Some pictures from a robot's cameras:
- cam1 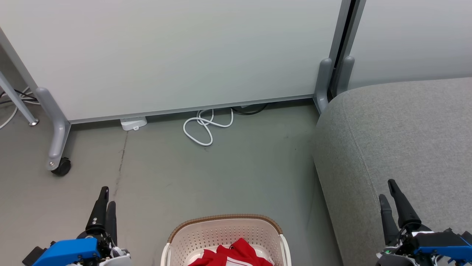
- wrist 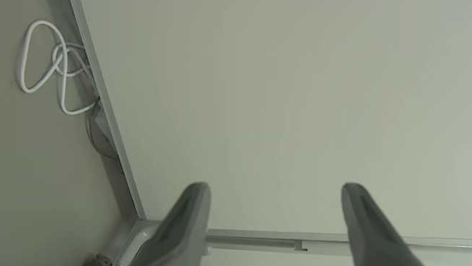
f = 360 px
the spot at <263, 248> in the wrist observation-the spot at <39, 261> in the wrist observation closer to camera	The spot at <39, 261> in the wrist observation.
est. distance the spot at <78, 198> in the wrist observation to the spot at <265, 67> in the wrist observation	50.4 cm.
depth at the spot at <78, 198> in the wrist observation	82.9 cm.
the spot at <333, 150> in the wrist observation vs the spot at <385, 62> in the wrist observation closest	The spot at <385, 62> in the wrist observation.
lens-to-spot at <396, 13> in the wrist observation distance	61.2 cm.
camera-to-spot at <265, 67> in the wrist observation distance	70.8 cm.
